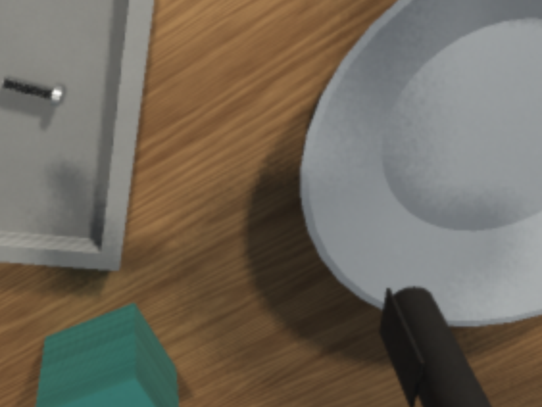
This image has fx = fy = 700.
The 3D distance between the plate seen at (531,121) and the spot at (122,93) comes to fifteen centimetres.
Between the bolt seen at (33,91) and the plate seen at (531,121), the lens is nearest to the bolt.
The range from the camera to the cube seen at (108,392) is twenty-six centimetres.
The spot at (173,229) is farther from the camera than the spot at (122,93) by five centimetres.
